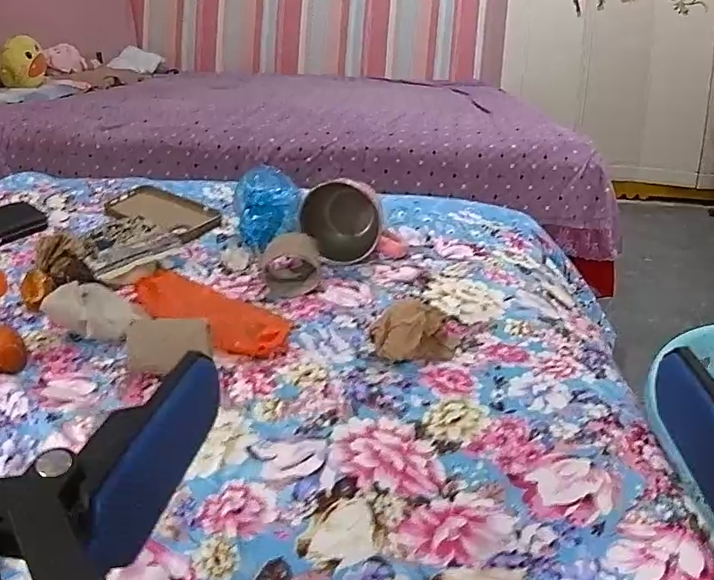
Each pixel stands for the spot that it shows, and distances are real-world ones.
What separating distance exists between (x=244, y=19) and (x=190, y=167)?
2.10 metres

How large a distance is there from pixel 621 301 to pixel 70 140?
162.0 centimetres

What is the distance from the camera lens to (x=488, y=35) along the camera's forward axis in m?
2.69

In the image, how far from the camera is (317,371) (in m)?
0.34

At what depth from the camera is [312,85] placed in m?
2.13

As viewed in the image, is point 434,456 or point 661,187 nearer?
point 434,456

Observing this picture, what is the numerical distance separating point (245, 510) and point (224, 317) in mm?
177

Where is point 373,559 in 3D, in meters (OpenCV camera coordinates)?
(0.003, 0.123, 0.217)

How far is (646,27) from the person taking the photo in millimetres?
2110

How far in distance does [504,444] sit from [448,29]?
2.98 metres

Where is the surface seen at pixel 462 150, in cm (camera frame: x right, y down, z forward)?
(23.1, -30.7, 112.5)

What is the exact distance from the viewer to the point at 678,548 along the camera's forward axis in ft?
0.65

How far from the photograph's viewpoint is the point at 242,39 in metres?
2.86

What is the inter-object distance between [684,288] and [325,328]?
159.6cm

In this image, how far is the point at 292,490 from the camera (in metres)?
0.25

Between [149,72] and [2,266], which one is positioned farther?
[149,72]

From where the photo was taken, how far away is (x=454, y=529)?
0.764 feet

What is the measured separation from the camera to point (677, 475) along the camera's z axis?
0.24m

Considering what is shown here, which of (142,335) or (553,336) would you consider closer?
(142,335)

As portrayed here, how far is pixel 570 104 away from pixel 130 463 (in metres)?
2.65

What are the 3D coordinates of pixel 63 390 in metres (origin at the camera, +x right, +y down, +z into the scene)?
(-0.188, 0.071, 0.299)

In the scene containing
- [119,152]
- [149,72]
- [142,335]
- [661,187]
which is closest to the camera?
[142,335]

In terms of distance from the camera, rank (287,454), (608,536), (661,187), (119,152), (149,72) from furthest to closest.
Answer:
(149,72), (661,187), (119,152), (287,454), (608,536)
